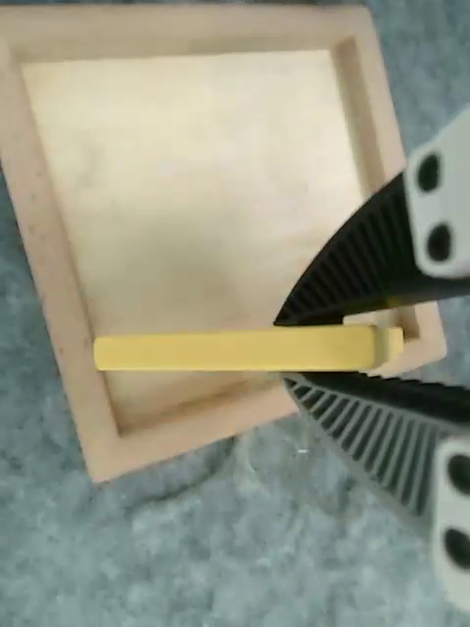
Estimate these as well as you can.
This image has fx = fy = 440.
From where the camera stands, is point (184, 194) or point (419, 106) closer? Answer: point (184, 194)
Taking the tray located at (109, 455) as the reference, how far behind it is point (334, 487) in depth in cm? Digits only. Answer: 2.3
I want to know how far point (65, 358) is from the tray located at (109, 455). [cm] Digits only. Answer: 3.0
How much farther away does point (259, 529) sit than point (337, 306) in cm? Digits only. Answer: 3.9
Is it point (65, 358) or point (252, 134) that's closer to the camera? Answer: point (65, 358)
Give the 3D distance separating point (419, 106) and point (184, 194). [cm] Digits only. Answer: 9.6
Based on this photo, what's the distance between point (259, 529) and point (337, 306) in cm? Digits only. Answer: 8.1
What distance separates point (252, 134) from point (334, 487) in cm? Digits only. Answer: 12.0
